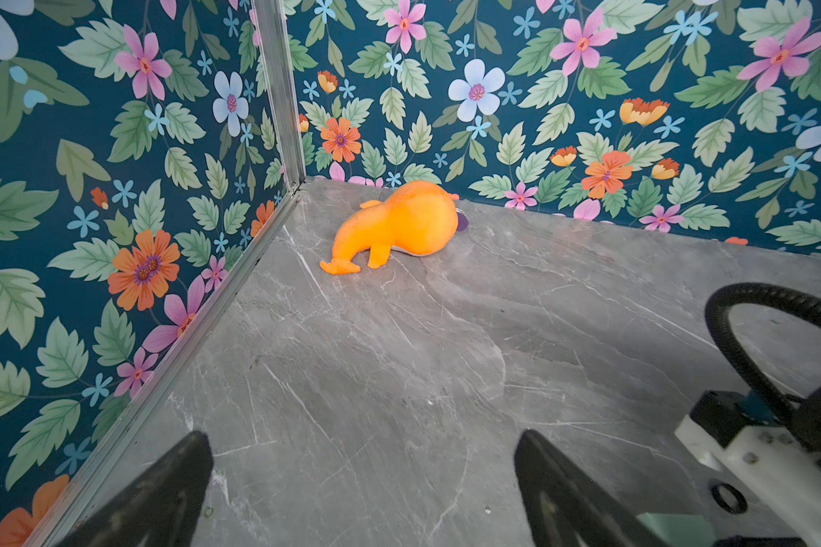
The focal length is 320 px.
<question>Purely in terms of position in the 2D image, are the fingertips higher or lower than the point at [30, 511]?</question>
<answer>higher</answer>
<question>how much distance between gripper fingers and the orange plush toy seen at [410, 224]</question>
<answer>0.392m</answer>
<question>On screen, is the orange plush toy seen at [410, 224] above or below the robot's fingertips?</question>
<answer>above</answer>
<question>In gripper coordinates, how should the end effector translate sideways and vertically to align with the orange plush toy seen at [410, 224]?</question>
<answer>0.061m to the right; 0.070m down</answer>
